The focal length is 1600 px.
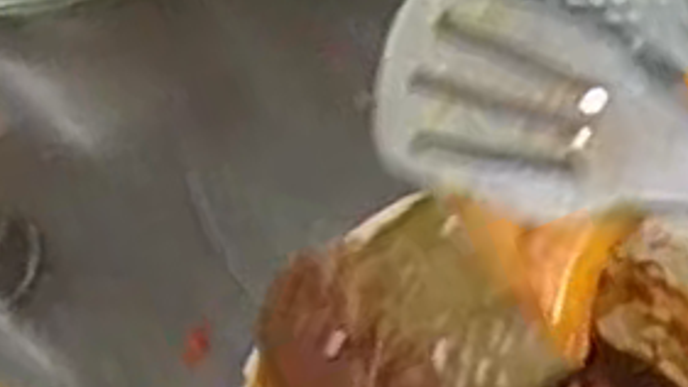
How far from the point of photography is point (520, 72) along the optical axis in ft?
1.058

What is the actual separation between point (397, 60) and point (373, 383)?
69 millimetres

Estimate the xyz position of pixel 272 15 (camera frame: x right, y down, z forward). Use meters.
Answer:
(-0.036, -0.091, 0.825)

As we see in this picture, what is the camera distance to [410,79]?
33.5 centimetres

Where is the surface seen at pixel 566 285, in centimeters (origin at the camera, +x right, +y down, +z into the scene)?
(4.6, 1.9, 33.0)

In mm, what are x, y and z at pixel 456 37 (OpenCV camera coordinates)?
(23, -32, 328)

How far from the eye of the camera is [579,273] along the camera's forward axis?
328mm

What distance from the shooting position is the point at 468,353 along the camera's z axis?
339 mm

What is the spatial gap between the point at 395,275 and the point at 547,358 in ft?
0.120

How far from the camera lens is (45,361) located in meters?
0.731

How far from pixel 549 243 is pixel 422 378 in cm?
4.1

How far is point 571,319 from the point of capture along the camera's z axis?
0.332 meters

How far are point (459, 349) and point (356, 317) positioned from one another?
23mm

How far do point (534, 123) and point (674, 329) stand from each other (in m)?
0.292

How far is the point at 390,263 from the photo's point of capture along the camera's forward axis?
1.117ft

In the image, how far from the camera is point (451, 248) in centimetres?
33.7

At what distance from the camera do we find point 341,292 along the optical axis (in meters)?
0.345
